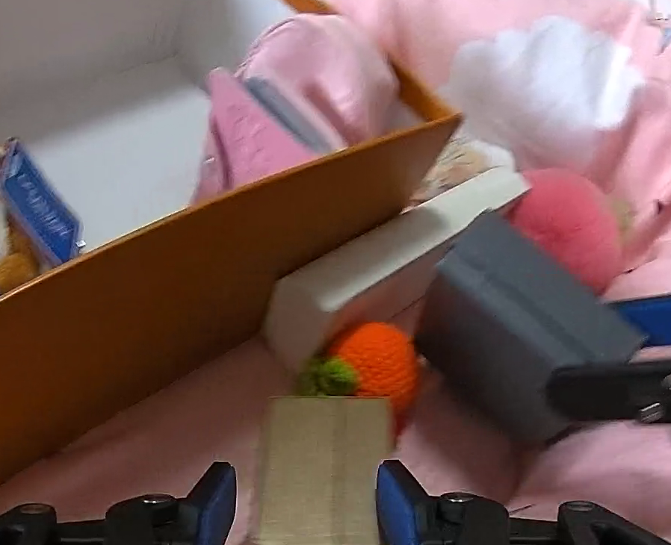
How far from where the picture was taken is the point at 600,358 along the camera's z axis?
16.8 centimetres

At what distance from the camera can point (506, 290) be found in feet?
0.604

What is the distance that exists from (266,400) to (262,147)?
112mm

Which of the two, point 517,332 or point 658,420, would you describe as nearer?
point 658,420

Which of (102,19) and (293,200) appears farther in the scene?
(102,19)

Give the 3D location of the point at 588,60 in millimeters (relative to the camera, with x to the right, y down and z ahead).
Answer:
(173, -150, 337)

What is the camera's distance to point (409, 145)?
0.218 m

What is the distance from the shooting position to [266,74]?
0.761 ft

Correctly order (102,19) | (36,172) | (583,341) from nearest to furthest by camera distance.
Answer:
1. (583,341)
2. (36,172)
3. (102,19)

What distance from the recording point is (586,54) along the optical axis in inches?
13.31

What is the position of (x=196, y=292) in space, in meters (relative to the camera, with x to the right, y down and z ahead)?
(-0.048, 0.006, 0.191)

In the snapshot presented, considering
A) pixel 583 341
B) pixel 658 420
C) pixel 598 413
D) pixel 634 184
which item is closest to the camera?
pixel 658 420

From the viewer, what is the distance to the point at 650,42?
1.066 feet

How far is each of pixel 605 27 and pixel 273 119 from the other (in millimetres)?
281

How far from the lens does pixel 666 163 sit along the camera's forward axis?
0.324 m

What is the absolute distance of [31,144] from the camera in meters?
0.290

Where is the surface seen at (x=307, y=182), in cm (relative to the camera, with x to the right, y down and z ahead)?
(-0.9, -3.0, 18.6)

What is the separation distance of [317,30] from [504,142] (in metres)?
0.180

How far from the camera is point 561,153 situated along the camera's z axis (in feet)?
1.127

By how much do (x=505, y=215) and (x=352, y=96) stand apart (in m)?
0.124

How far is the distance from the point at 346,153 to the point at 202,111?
19.1 centimetres

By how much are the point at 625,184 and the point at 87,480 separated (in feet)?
1.183

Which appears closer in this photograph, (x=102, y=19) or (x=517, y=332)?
(x=517, y=332)
